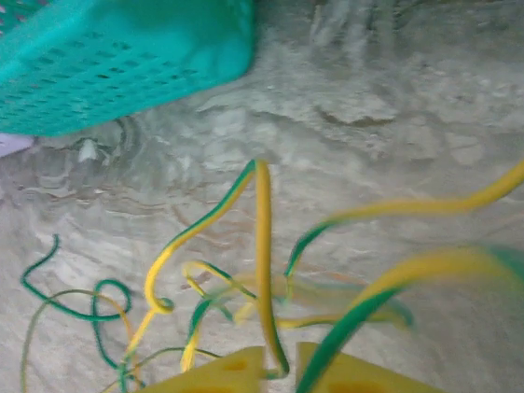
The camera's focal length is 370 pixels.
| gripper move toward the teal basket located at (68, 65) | 0.091 m to the left / 0.067 m up / 0.100 m forward. |
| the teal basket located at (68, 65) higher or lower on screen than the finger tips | Higher. |
